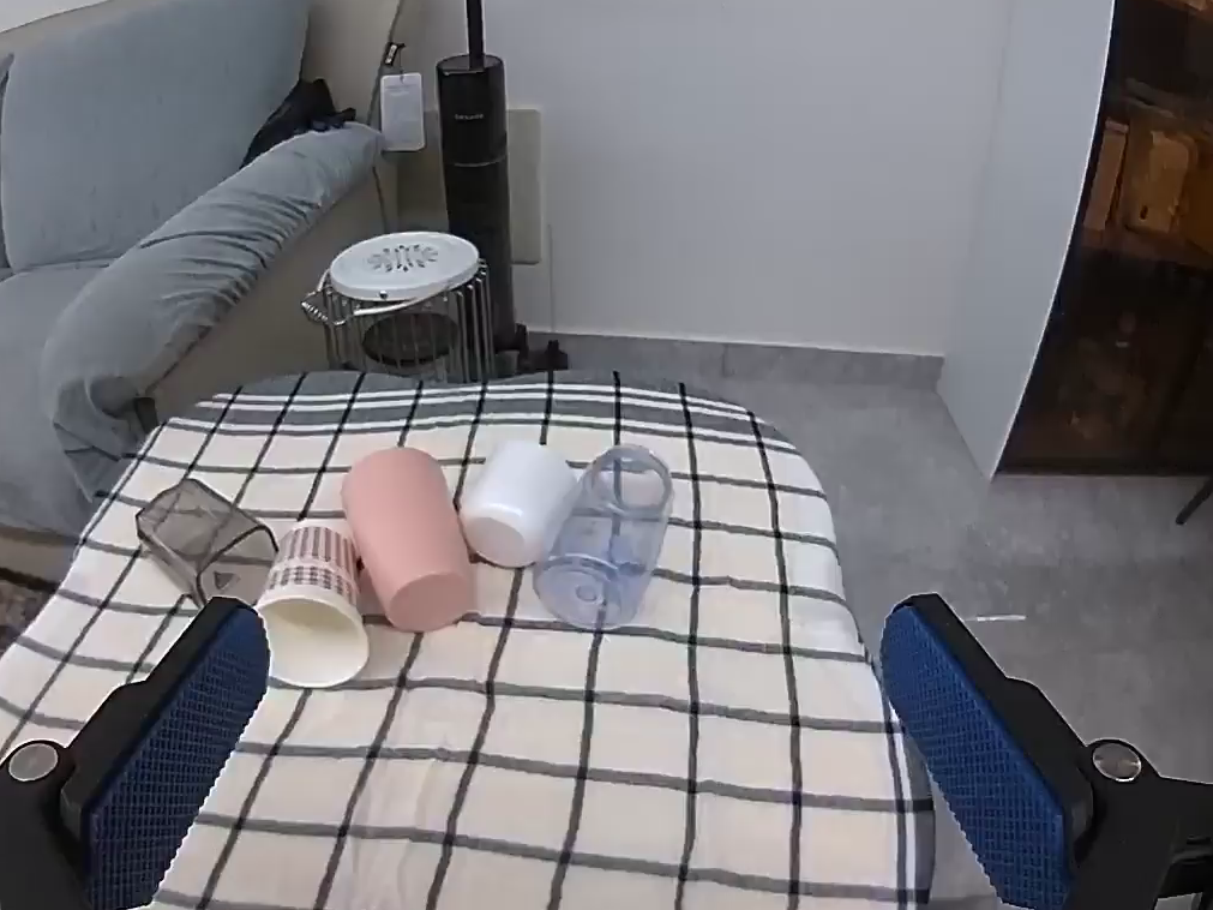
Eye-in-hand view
If someone denied that the black vacuum is nearer the camera than the white cup near column 518, row 501, would they be right or wrong?
Answer:
right
Is it correct to say that the black vacuum sits farther from the camera than the pink cup near column 406, row 528?
Answer:
yes
If someone blew on the pink cup near column 406, row 528 from the side facing the middle of the photo, which way would it drift in the image, right or left?
Answer:
left
